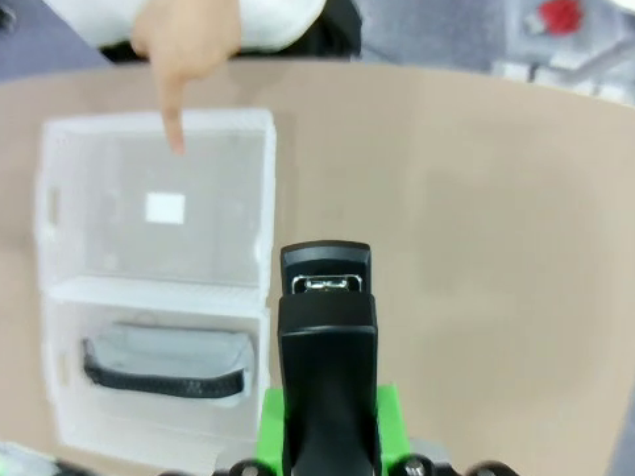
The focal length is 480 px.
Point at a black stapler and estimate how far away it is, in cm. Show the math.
Pixel: (328, 392)
Opposite edges: (283, 392), (376, 390)
Apparent size = sqrt((376 - 283)**2 + (392 - 390)**2) = 93 px
Real size ~ 2.4 cm
Depth = focal length * real size / apparent size = 480 * 2.4 / 93 = 12.4 cm
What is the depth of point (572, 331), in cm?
54.4
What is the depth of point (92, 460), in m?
0.643
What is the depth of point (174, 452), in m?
0.572
